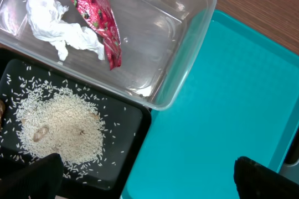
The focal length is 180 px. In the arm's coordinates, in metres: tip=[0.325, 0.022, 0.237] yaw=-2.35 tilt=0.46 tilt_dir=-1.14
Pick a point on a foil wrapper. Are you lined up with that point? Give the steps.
Foil wrapper: at (102, 27)
Going straight down, the gripper lands at: (127, 114)
Offset right in the picture ≈ -0.043 m
Offset up in the picture ≈ 0.142 m
Picture right, in the arm's axes = (cos(yaw), sin(yaw)) = (cos(-2.35), sin(-2.35)) = (-0.703, -0.711)
Picture up, in the arm's axes = (-sin(yaw), cos(yaw)) = (0.711, -0.703)
Move = offset right × picture right + offset up × picture up = -0.043 × (-0.703, -0.711) + 0.142 × (0.711, -0.703) = (0.131, -0.069) m
Goal = tip + move = (0.325, 0.022) + (0.131, -0.069) = (0.456, -0.047) m
Length of the move = √(0.131² + (-0.069)²) = 0.148 m
Lined up (within 0.02 m)? 0.148 ≥ 0.02, so no
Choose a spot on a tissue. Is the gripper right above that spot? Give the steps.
Tissue: at (60, 27)
Going straight down, the gripper lands at: (127, 114)
Offset right in the picture ≈ -0.104 m
Offset up in the picture ≈ 0.136 m
Picture right, in the arm's axes = (cos(yaw), sin(yaw)) = (cos(-2.35), sin(-2.35)) = (-0.703, -0.711)
Picture up, in the arm's axes = (-sin(yaw), cos(yaw)) = (0.711, -0.703)
Move = offset right × picture right + offset up × picture up = -0.104 × (-0.703, -0.711) + 0.136 × (0.711, -0.703) = (0.170, -0.022) m
Goal = tip + move = (0.325, 0.022) + (0.170, -0.022) = (0.495, 0.000) m
Length of the move = √(0.170² + (-0.022)²) = 0.171 m
Lined up (within 0.02 m)? 0.171 ≥ 0.02, so no
